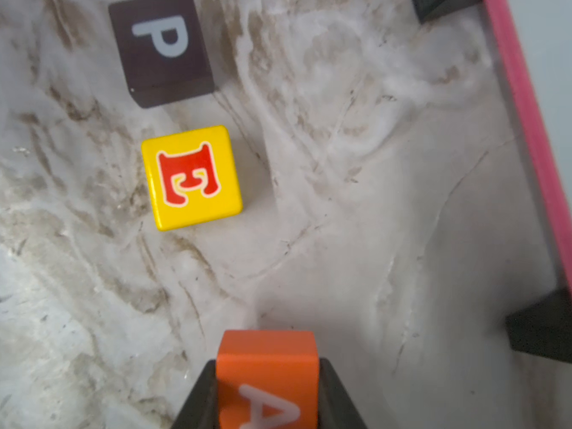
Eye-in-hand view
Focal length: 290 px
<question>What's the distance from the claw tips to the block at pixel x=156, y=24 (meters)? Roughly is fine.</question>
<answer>0.12</answer>
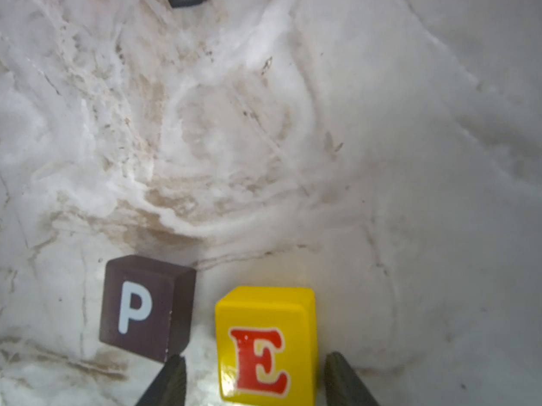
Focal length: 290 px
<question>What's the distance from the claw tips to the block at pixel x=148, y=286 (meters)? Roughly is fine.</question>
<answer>0.05</answer>
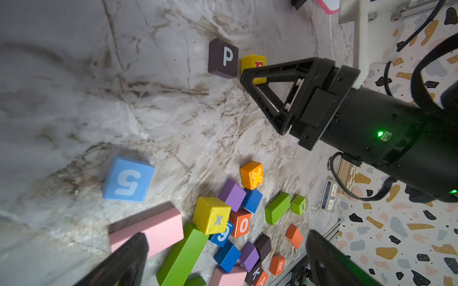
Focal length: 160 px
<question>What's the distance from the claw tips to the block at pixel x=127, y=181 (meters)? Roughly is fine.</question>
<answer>0.09</answer>
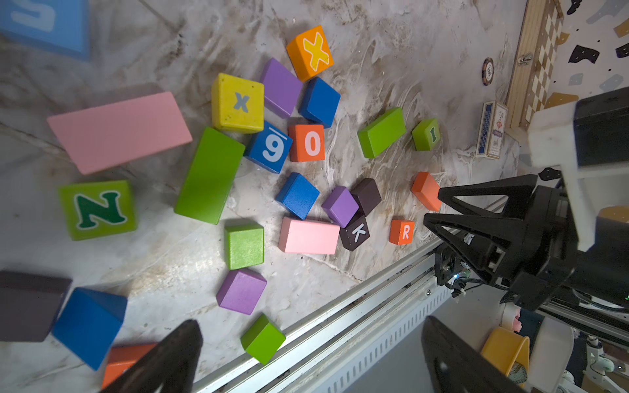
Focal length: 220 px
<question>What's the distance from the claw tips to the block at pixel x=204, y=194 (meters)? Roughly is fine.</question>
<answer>0.11</answer>
